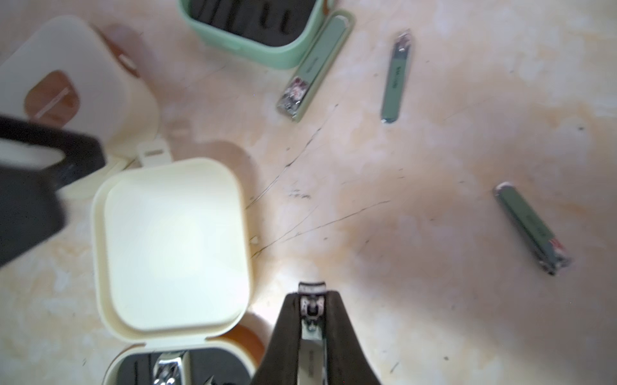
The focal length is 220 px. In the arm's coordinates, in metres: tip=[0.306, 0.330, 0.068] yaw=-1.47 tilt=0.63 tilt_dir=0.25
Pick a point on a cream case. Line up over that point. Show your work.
Cream case: pixel (173, 246)
Where the gripper would land: (309, 313)
Gap right in the image ~ -0.104 m
Gap up in the image ~ 0.022 m
Image right, in the arm's axes = (cos(yaw), sin(yaw)) = (cos(-1.47), sin(-1.47)) = (0.101, -0.995)
Image up, in the arm's axes = (-sin(yaw), cos(yaw)) = (0.995, 0.101)
Move = gap right * image right + gap up * image up = -0.104 * (0.101, -0.995) + 0.022 * (0.995, 0.101) = (0.011, 0.106) m
Goal = tip + move = (0.306, 0.330) + (0.011, 0.106) = (0.317, 0.436) m
Length of the move = sqrt(0.011**2 + 0.106**2) = 0.107 m
Lined up before moving (within 0.02 m)? 0.107 >= 0.02, so no
